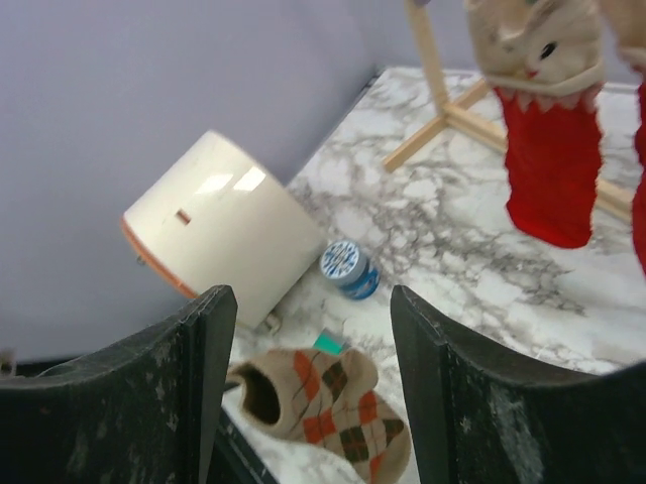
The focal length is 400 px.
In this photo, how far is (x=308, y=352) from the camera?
0.895 ft

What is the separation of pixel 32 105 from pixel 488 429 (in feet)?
2.186

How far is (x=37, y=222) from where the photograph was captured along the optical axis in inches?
22.82

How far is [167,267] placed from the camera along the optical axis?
454 mm

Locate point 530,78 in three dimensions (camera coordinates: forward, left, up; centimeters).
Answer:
(22.5, -11.8, 9.6)

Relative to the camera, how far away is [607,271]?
44.6cm

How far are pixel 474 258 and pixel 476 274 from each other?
25mm

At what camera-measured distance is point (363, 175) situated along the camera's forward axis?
0.710 m

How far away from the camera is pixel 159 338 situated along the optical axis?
0.093m

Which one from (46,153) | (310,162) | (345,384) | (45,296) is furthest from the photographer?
(310,162)

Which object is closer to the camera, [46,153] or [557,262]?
[557,262]

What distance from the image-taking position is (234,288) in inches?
19.33

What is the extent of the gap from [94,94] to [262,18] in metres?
0.314

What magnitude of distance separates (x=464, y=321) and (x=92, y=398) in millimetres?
487

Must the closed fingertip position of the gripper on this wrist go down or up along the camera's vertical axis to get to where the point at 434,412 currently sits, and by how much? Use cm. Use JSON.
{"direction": "down", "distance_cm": 1.9}

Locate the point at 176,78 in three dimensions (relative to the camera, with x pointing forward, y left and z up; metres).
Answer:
(0.634, 0.242, 0.270)

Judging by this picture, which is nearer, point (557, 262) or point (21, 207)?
point (557, 262)

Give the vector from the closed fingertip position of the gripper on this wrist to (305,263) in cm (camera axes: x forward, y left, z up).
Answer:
(41.7, 2.4, -0.7)

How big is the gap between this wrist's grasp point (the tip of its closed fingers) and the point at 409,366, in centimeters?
4.7

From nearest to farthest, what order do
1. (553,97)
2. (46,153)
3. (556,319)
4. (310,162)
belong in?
(553,97), (556,319), (46,153), (310,162)

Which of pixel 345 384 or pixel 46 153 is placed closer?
pixel 345 384

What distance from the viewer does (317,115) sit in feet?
2.775

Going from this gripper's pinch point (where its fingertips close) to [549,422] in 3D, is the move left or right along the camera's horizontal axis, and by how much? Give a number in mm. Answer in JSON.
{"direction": "right", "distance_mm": 34}

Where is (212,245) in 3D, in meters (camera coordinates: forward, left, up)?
(0.467, 0.134, -0.001)

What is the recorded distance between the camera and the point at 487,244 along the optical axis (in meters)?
0.533

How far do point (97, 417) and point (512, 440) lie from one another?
62 mm

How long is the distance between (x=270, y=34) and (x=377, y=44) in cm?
24.8
